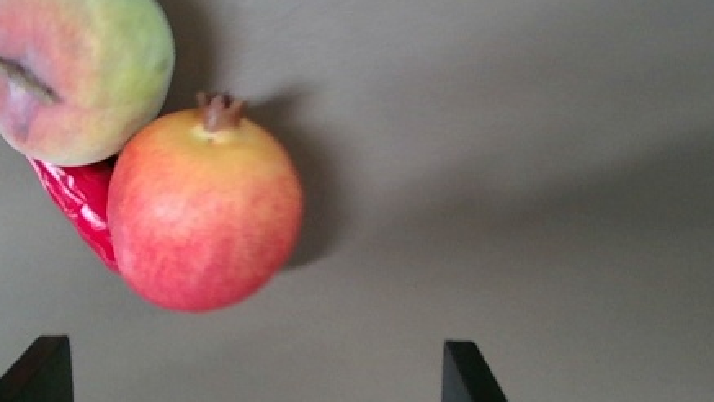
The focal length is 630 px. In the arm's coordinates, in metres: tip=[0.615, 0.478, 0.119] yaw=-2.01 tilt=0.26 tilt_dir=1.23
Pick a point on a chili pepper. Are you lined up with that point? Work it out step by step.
Chili pepper: pixel (77, 190)
Where the gripper would land: (348, 220)
Gap right in the picture ≈ -0.107 m
Gap up in the picture ≈ 0.018 m
Picture right, in the arm's axes = (cos(yaw), sin(yaw)) = (cos(-2.01), sin(-2.01)) = (-0.425, -0.905)
Picture up, in the arm's axes = (-sin(yaw), cos(yaw)) = (0.905, -0.425)
Move = gap right × picture right + gap up × picture up = -0.107 × (-0.425, -0.905) + 0.018 × (0.905, -0.425) = (0.062, 0.089) m
Goal = tip + move = (0.615, 0.478) + (0.062, 0.089) = (0.677, 0.567) m
Length of the move = √(0.062² + 0.089²) = 0.108 m
Lined up (within 0.02 m)? 0.108 ≥ 0.02, so no
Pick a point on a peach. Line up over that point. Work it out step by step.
Peach: pixel (74, 40)
Where the gripper would land: (348, 220)
Gap right in the picture ≈ -0.084 m
Gap up in the picture ≈ 0.081 m
Picture right, in the arm's axes = (cos(yaw), sin(yaw)) = (cos(-2.01), sin(-2.01)) = (-0.425, -0.905)
Picture up, in the arm's axes = (-sin(yaw), cos(yaw)) = (0.905, -0.425)
Move = gap right × picture right + gap up × picture up = -0.084 × (-0.425, -0.905) + 0.081 × (0.905, -0.425) = (0.109, 0.042) m
Goal = tip + move = (0.615, 0.478) + (0.109, 0.042) = (0.724, 0.520) m
Length of the move = √(0.109² + 0.042²) = 0.117 m
Lined up already (within 0.02 m)? 0.117 ≥ 0.02, so no
